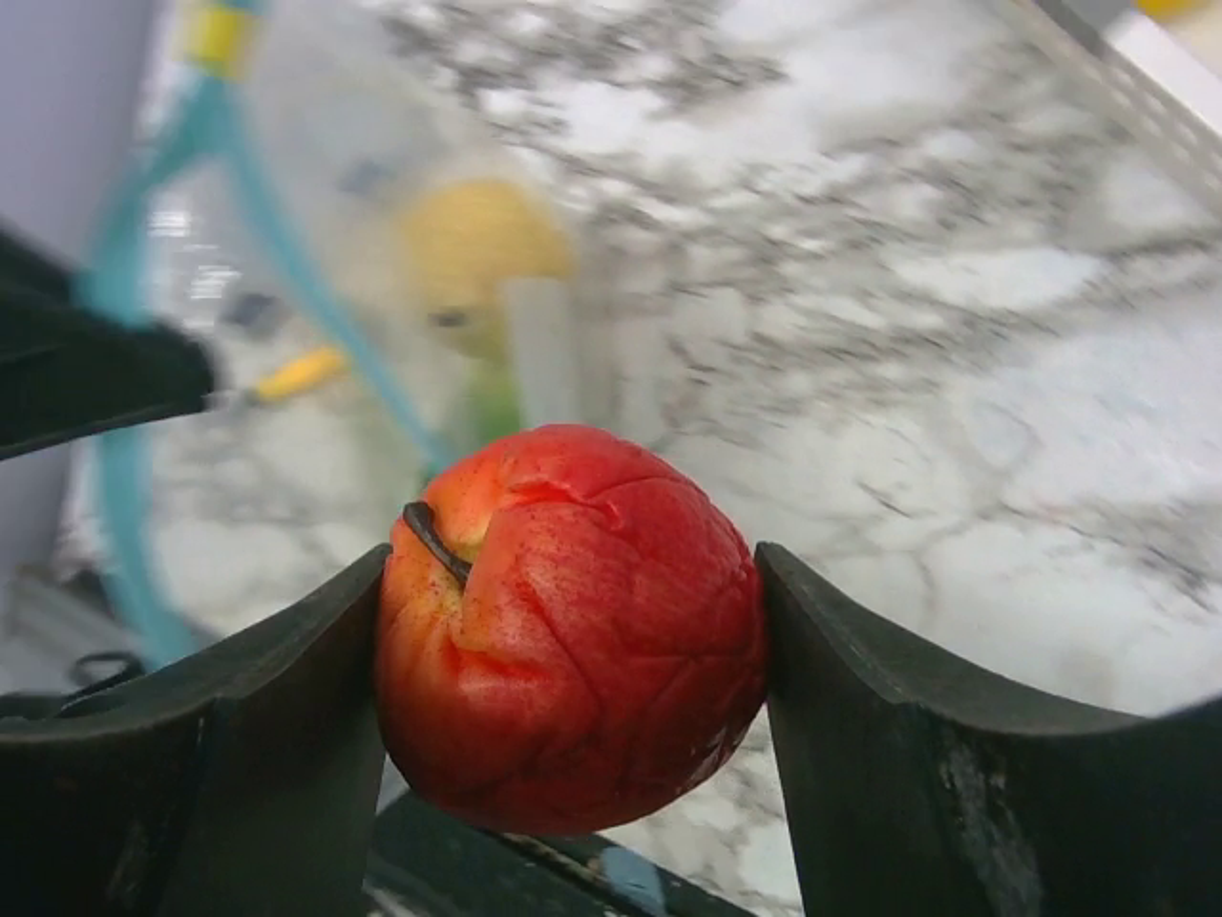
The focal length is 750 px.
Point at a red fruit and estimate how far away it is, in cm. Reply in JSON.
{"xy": [566, 692], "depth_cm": 9.5}
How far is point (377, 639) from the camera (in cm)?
11.4
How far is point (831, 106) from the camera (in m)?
0.338
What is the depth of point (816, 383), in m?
0.333
